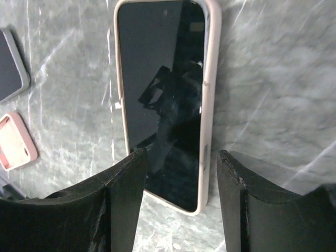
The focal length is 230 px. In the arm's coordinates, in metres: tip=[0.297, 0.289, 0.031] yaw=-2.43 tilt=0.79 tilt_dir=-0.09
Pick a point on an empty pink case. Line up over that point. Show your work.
Empty pink case: at (12, 147)
Where the gripper would land: (188, 150)
Offset right in the picture ~ -0.362 m
Offset up in the picture ~ -0.093 m
Picture right, in the arm's axes = (cos(yaw), sin(yaw)) = (cos(-2.43), sin(-2.43)) = (-0.757, -0.653)
Picture up, in the arm's axes = (-sin(yaw), cos(yaw)) = (0.653, -0.757)
Move = offset right * picture right + offset up * picture up = -0.362 * (-0.757, -0.653) + (-0.093) * (0.653, -0.757) = (0.213, 0.307) m
Target = tip + move = (0.297, 0.289) + (0.213, 0.307) = (0.510, 0.596) m
Length of the move = sqrt(0.213**2 + 0.307**2) = 0.374 m
Already lined up (within 0.02 m)? 0.374 >= 0.02, so no
